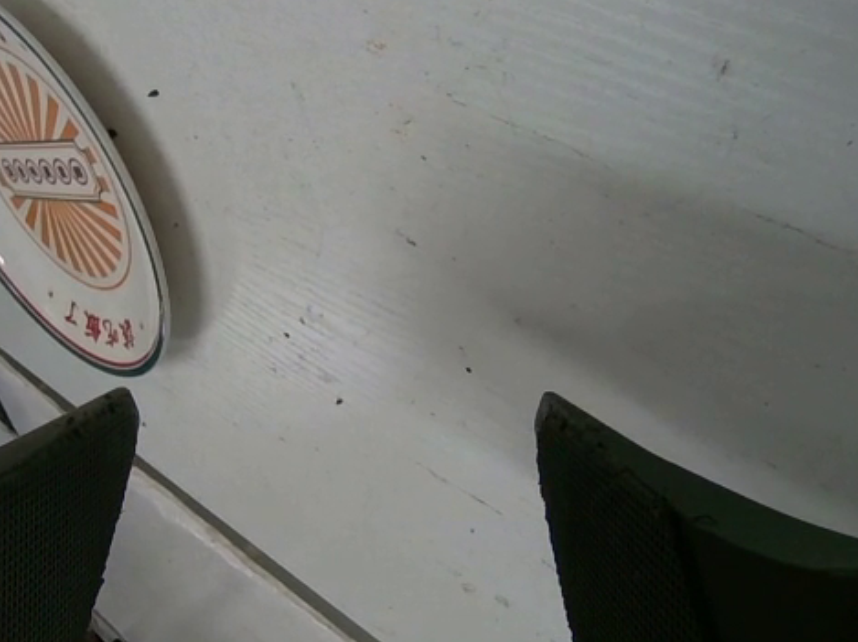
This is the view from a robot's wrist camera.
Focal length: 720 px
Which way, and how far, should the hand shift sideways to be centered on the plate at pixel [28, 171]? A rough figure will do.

143 millimetres left

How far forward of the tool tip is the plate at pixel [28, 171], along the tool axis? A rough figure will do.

169 millimetres

